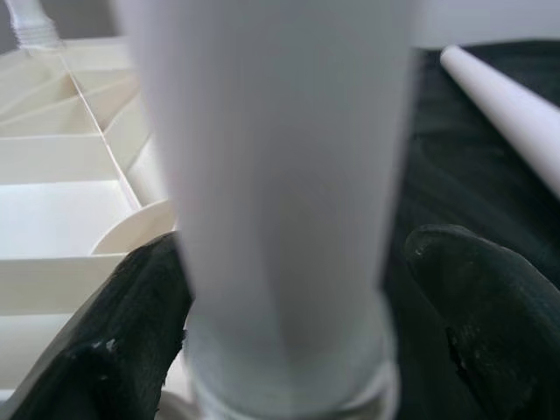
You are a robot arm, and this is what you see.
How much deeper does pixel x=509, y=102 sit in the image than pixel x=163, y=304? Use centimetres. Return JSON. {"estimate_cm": 21.2}
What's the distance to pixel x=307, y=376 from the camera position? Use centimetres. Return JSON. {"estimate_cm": 6.8}
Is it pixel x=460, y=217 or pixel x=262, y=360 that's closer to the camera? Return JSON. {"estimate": "pixel x=262, y=360"}
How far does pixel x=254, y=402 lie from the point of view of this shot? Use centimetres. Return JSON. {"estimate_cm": 7.0}
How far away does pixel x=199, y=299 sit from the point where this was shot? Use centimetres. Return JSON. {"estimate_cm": 6.9}
